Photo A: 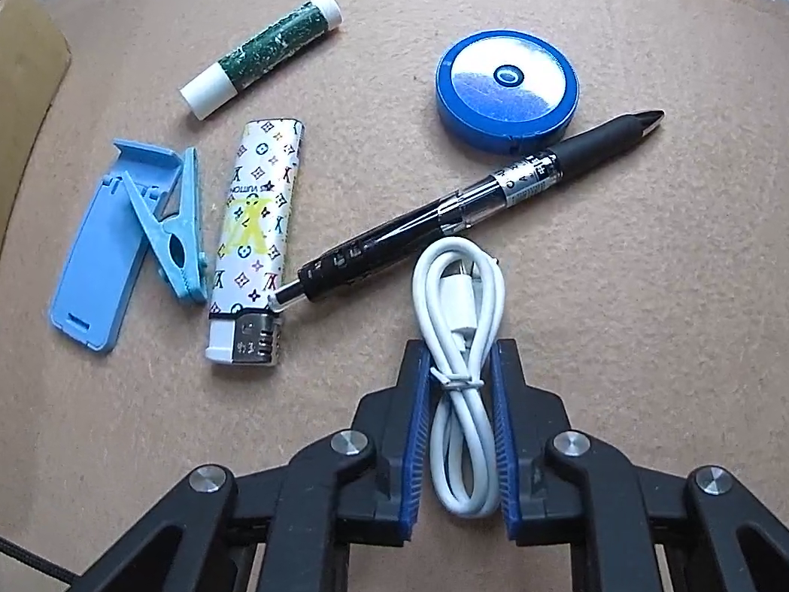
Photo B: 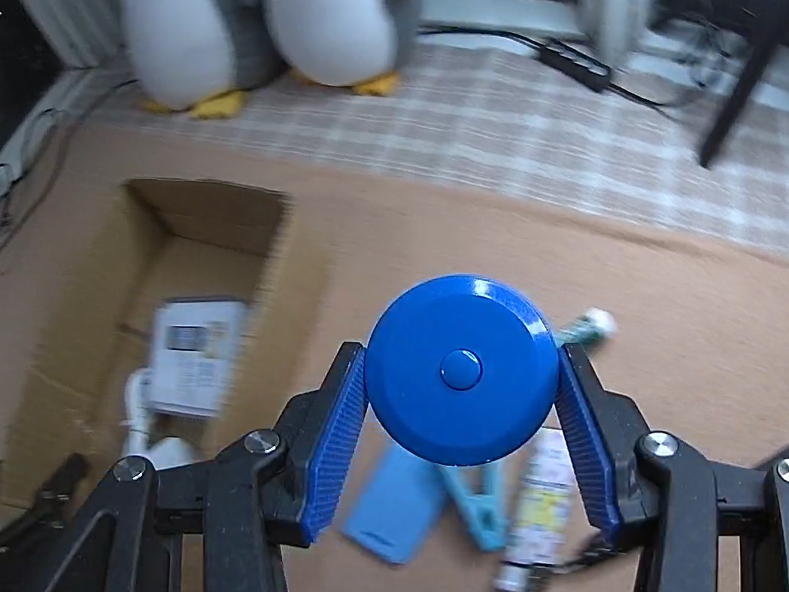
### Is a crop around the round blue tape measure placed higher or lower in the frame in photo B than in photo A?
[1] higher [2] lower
[2]

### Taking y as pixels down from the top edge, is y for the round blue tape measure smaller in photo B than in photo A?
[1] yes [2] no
[2]

